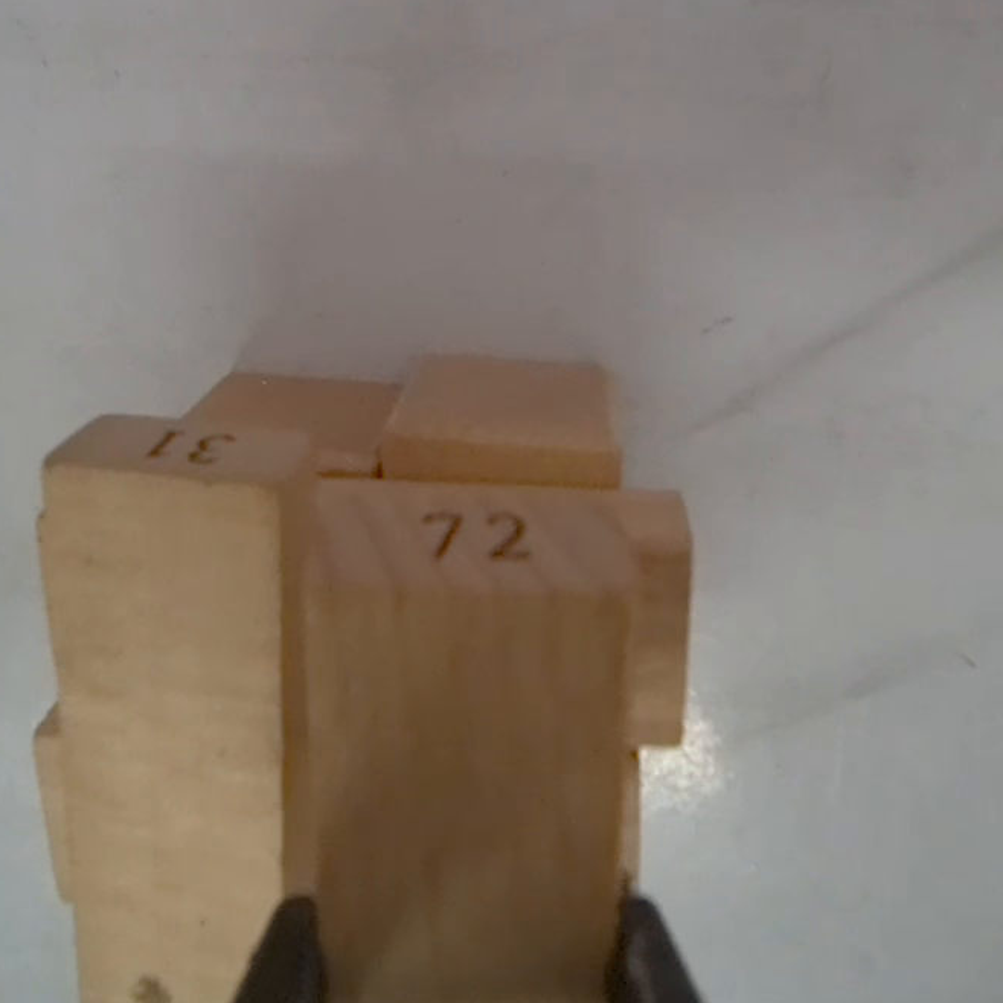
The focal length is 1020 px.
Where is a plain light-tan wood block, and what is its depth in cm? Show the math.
Location: (467, 589)
Opposite edges: (316, 896), (618, 902)
Size in the image = sqrt((618 - 316)**2 + (902 - 896)**2) = 302 px
Actual size ~ 2.4 cm
Distance from the camera = focal length * actual size / size in the image = 1020 * 2.4 / 302 = 8.1 cm
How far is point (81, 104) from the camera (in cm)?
14.9
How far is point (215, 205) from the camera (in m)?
0.15
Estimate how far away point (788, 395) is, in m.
0.15
